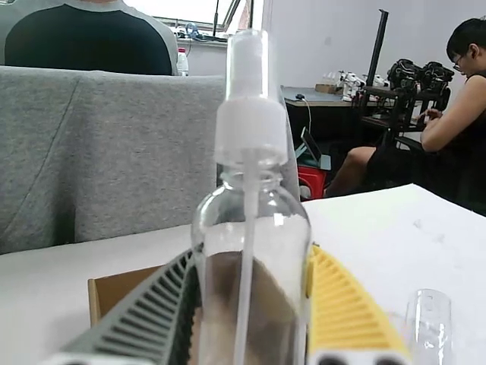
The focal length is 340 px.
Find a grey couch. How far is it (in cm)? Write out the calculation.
Pixel: (92, 152)
Edges: (112, 73), (112, 236)
Size in the image = 236 - 73 = 163 px
Physical size ~ 21.8 cm
Distance from the camera = focal length * physical size / size in the image = 340 * 21.8 / 163 = 45.5 cm
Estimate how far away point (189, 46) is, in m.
2.144
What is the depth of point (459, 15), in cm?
249.2
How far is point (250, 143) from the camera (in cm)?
10.1
